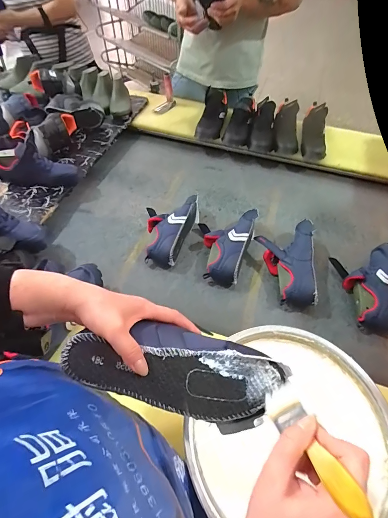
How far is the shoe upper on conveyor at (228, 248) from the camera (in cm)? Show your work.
Opposite edges: (256, 209), (203, 278)
Real size ≈ 24.8 cm
Size in pixels = √((256 − 203)² + (278 − 209)²) = 87 px
Focal length ≈ 280 px
Distance = focal length × real size ÷ size in pixels = 280 × 24.8 ÷ 87 = 79.8 cm
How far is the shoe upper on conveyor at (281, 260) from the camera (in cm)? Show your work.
Opposite edges: (254, 237), (314, 304)
Real size ≈ 24.8 cm
Size in pixels = √((314 − 254)² + (304 − 237)²) = 90 px
Distance = focal length × real size ÷ size in pixels = 280 × 24.8 ÷ 90 = 77.2 cm
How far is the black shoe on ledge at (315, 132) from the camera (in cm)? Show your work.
Opposite edges: (315, 102), (312, 162)
Real size ≈ 22.0 cm
Size in pixels = √((315 − 312)² + (162 − 102)²) = 60 px
Distance = focal length × real size ÷ size in pixels = 280 × 22.0 ÷ 60 = 102.7 cm
